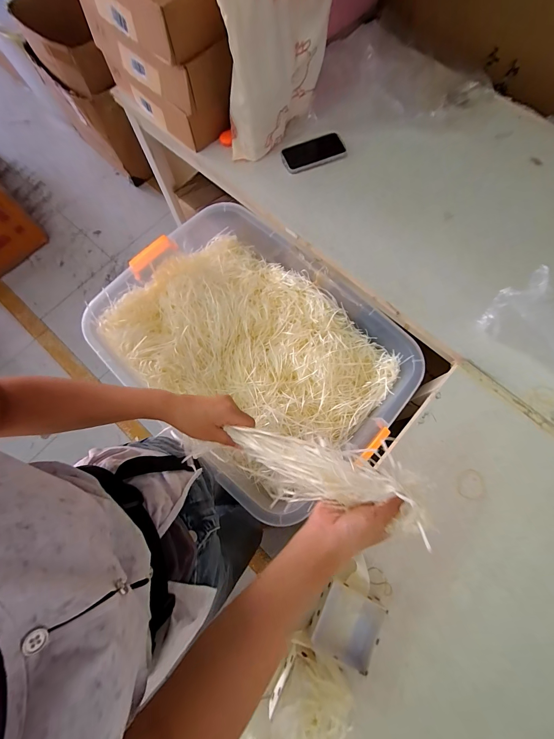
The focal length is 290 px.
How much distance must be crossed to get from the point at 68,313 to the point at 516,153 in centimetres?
173.8

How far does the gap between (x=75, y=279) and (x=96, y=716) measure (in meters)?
1.655

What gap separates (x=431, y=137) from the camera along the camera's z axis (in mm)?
731

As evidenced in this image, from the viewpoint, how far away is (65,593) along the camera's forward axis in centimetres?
17.8

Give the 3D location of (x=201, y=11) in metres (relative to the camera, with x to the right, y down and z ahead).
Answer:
(-0.139, -0.663, 0.543)

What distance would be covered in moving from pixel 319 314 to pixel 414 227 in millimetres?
294

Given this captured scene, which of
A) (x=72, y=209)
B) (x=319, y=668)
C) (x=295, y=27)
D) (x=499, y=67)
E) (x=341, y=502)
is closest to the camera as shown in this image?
(x=341, y=502)

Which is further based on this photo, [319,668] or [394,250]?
[394,250]

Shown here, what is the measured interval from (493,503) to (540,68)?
1.152 metres

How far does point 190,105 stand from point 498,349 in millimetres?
852

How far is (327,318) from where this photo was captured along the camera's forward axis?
711mm

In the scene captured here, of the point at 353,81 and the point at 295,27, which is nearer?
the point at 295,27

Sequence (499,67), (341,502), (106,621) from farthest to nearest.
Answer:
(499,67)
(341,502)
(106,621)

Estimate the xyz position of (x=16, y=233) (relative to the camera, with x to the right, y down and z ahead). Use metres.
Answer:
(-1.211, -0.630, 1.359)

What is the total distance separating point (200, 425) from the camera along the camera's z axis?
0.370 metres

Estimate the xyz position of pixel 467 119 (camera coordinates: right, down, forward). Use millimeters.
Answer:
(490, -640, 750)

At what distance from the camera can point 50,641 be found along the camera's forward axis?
0.567ft

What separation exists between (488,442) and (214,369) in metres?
0.586

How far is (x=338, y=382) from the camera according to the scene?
0.690 m

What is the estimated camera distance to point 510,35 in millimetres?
796

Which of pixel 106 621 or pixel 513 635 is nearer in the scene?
pixel 106 621

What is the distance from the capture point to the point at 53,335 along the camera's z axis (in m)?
1.348

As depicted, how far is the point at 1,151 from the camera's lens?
186.6cm
